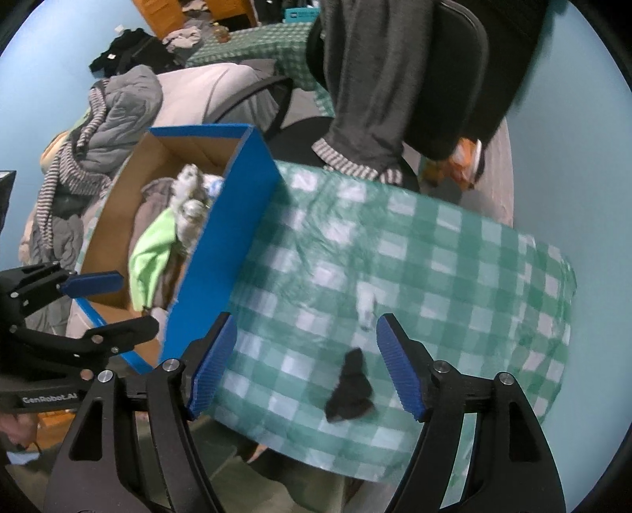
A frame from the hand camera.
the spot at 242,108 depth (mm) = 1007
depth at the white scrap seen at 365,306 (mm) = 268
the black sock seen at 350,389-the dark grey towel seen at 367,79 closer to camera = black sock
